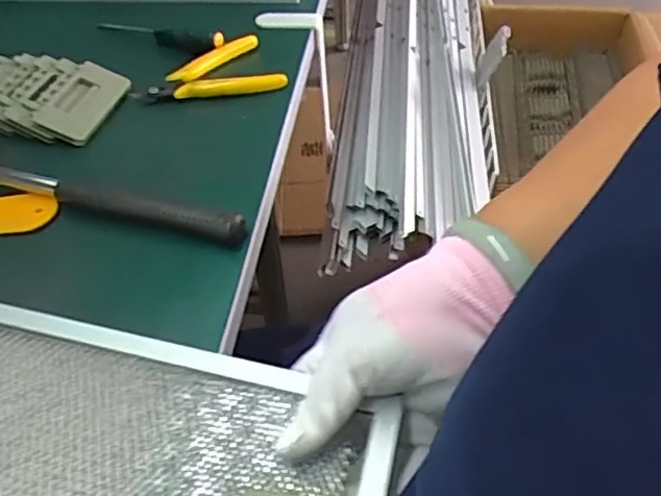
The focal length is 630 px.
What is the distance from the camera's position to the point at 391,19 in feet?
2.87

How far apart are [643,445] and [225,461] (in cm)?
20.3

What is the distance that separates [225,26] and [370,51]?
0.25 metres

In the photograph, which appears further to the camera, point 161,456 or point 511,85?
point 511,85

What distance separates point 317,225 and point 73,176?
0.96m

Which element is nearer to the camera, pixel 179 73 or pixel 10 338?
pixel 10 338

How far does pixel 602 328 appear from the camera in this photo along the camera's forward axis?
17.0cm

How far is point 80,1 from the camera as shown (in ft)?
2.22

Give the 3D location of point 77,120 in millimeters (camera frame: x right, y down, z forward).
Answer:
(-197, -100, 493)

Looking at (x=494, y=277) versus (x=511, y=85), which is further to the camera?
(x=511, y=85)

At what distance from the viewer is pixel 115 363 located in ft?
1.11

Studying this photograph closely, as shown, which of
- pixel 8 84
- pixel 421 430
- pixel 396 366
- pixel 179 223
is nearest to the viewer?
pixel 396 366

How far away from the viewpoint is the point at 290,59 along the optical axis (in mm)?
607

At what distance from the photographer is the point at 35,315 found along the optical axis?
35.5 centimetres

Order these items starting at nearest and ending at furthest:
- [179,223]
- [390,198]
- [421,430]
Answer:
[421,430] < [179,223] < [390,198]

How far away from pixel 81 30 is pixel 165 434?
1.537ft

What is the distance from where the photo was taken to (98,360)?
0.34 metres

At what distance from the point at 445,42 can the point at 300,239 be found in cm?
68.2

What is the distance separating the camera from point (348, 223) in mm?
648

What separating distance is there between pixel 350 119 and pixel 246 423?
0.49 metres

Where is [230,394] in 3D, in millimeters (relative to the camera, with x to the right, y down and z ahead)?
(-51, 75, 324)

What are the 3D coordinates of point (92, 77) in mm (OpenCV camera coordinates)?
(-196, -140, 519)

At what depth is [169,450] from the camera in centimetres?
30.9
